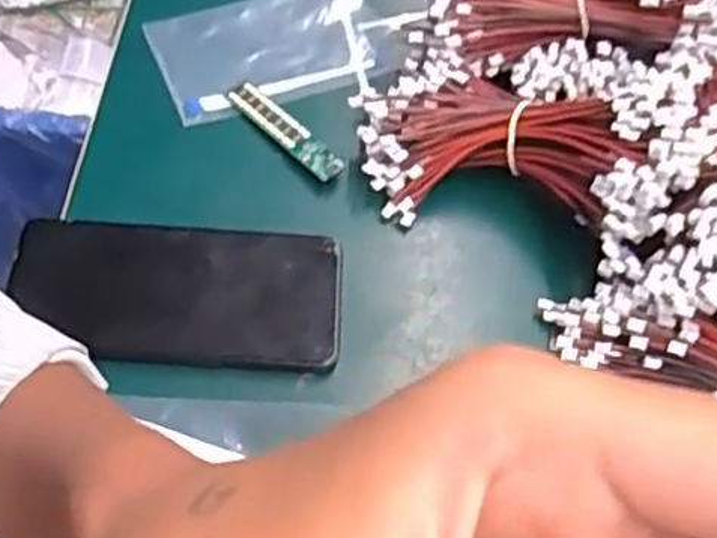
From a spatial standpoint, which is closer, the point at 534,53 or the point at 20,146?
the point at 534,53

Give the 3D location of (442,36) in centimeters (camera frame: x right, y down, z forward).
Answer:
(4.4, -12.2, 45.9)

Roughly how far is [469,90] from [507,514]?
357 millimetres

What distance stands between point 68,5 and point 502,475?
0.921 metres

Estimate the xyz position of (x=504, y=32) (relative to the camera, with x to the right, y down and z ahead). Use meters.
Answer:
(0.076, -0.124, 0.458)

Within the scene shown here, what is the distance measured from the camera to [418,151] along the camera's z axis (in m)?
0.442

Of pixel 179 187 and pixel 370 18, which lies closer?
pixel 179 187

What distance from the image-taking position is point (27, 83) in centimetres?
83.5

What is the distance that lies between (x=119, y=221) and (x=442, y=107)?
6.78 inches

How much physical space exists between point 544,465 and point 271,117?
1.246 ft

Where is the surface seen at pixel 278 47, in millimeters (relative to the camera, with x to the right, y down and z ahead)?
(-46, -128, 500)

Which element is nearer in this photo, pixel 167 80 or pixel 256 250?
pixel 256 250

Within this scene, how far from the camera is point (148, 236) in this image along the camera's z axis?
42.2 cm

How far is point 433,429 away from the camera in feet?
0.385

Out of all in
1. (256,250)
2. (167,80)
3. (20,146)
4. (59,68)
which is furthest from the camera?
(59,68)

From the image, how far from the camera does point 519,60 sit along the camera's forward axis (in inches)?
18.30

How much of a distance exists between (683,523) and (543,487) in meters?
0.017

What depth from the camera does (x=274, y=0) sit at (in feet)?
1.688

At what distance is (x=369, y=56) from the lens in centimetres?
50.5

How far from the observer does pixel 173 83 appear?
483 mm

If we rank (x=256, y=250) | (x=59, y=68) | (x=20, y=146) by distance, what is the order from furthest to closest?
1. (x=59, y=68)
2. (x=20, y=146)
3. (x=256, y=250)

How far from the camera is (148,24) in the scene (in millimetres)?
493

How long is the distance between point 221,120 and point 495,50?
15.1 cm
